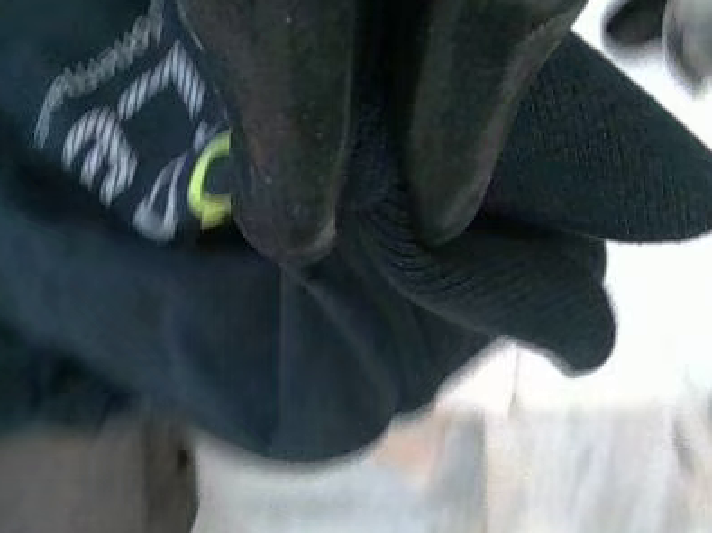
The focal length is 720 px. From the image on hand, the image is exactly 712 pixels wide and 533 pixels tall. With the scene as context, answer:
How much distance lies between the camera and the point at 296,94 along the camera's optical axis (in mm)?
63

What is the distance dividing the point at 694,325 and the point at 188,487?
0.68 m

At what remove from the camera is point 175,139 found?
23.4cm

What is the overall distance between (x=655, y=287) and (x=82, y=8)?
75.3 cm

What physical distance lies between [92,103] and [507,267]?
0.20 meters

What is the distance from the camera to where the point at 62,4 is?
0.883ft

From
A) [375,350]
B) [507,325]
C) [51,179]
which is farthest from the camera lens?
[51,179]

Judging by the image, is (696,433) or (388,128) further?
(696,433)

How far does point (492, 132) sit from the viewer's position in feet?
0.23

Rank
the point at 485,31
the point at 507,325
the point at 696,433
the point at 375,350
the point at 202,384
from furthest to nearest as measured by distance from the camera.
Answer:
1. the point at 696,433
2. the point at 202,384
3. the point at 375,350
4. the point at 507,325
5. the point at 485,31

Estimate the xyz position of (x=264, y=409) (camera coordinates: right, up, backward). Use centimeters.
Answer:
(-2.5, -3.9, -19.1)

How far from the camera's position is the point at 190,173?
0.731ft

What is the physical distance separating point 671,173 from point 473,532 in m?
0.99

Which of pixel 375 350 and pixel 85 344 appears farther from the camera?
pixel 85 344

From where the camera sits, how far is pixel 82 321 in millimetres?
247

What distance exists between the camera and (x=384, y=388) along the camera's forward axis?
155 millimetres

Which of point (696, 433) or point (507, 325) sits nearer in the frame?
point (507, 325)

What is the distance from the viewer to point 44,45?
0.27m

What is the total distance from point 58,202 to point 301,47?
0.708 feet

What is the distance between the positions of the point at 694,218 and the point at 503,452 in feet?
2.94

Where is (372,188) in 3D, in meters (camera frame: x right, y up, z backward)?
(0.002, 0.009, -0.085)

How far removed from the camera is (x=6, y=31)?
0.27m

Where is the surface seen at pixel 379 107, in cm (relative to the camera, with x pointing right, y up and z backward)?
(0.2, 1.7, -7.3)
